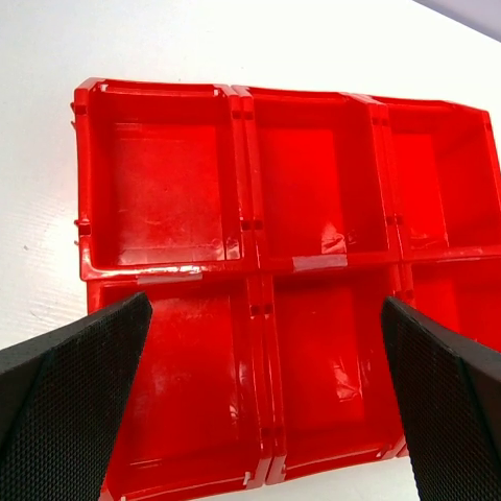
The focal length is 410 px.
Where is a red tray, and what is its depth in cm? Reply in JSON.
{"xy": [265, 344], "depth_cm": 30.1}
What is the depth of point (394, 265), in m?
0.33
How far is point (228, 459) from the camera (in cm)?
32.5
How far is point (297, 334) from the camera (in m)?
0.39
